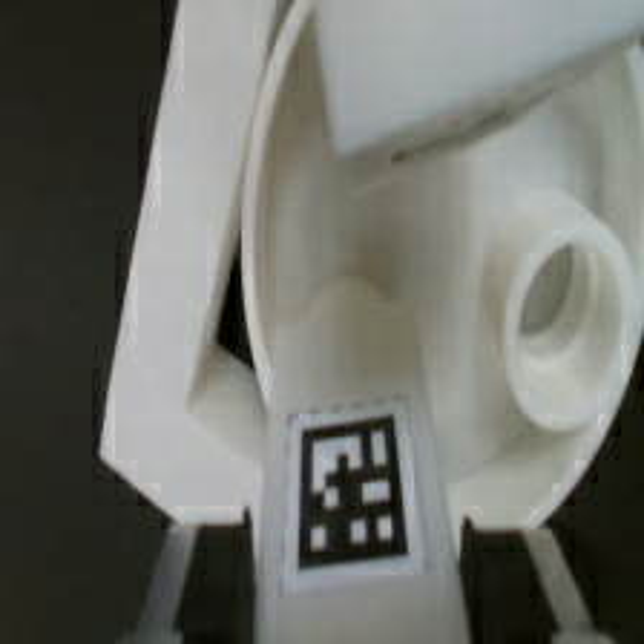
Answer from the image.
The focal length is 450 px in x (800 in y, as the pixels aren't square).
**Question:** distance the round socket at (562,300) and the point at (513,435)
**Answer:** 0.028 metres

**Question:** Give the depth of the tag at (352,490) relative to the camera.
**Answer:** 0.080 metres

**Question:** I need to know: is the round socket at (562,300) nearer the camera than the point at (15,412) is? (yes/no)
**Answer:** yes

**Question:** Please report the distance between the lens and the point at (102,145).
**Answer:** 0.143 metres

